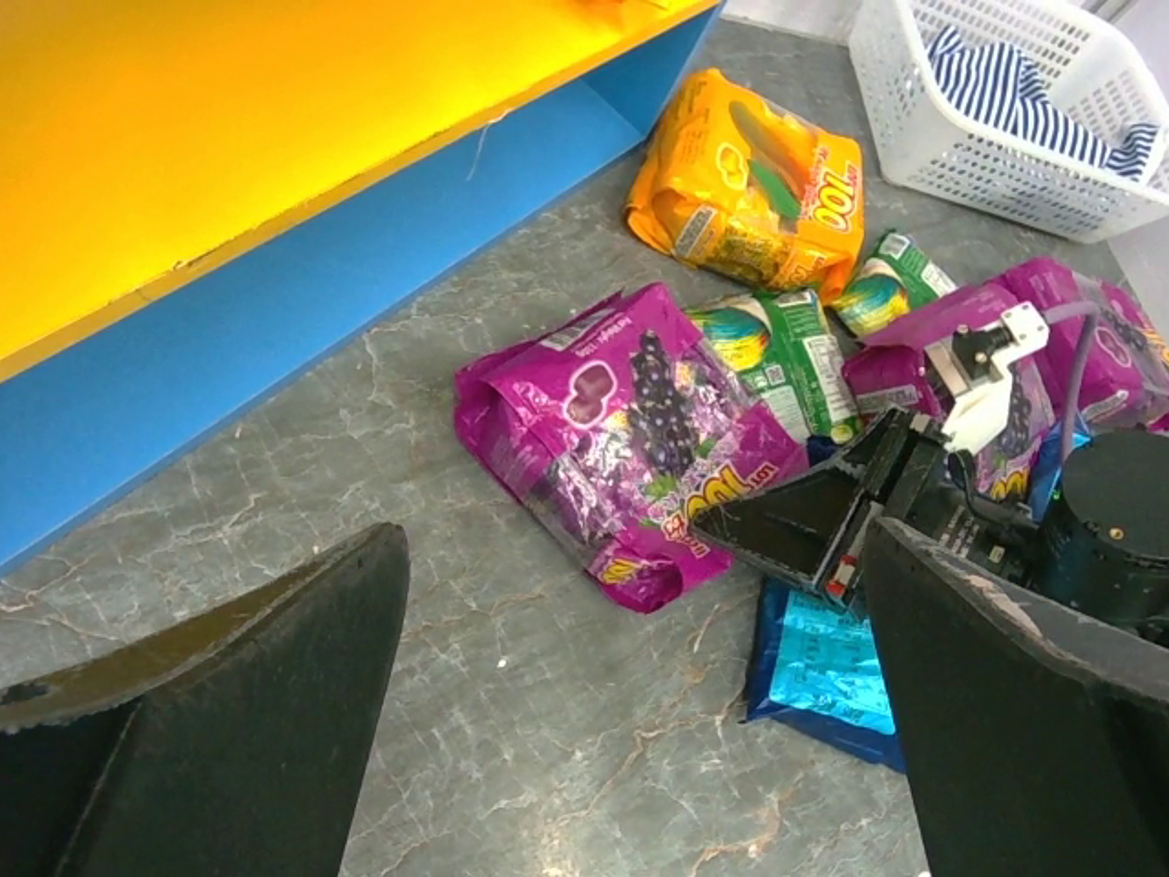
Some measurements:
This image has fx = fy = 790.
Prompt: Moving sideways, through which edge could the yellow board at pixel (99, 137) leave the frame only after the longer trip: left or right?
Response: Right

Prompt: Scanning sideways across the image, starting from which edge, left or right, would the yellow board at pixel (99, 137) turn up later?
Response: Right

